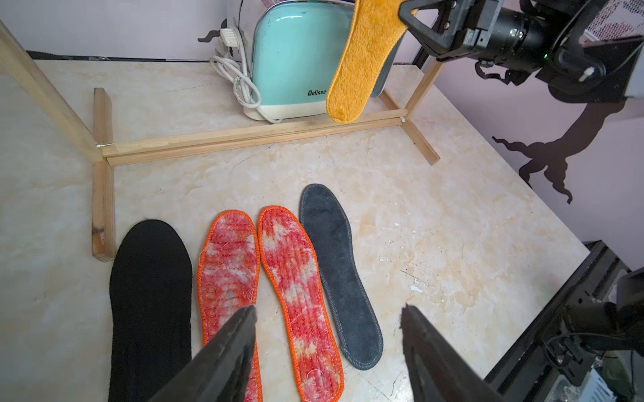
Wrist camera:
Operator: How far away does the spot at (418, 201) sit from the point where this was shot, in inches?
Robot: 18.1 inches.
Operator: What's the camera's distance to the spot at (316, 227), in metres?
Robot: 0.355 metres.
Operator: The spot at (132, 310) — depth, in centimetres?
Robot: 24.1 centimetres.
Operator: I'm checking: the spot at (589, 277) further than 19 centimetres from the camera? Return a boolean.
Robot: True
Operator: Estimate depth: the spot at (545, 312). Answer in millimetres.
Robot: 406 millimetres.
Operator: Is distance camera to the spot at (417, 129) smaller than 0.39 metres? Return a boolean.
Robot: False
